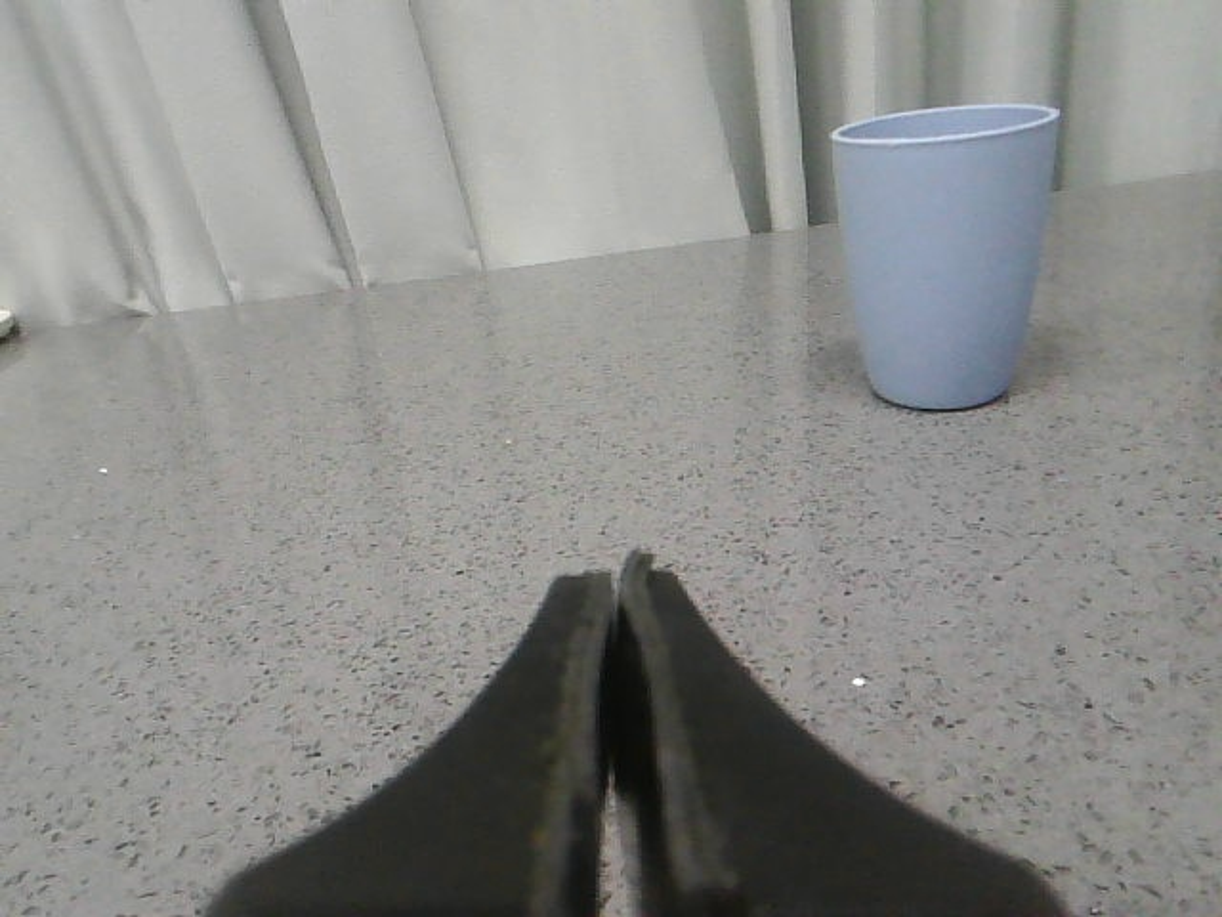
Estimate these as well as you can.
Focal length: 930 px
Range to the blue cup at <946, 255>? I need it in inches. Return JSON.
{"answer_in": 13.0}

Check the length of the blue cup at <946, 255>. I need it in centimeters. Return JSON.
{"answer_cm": 12.1}

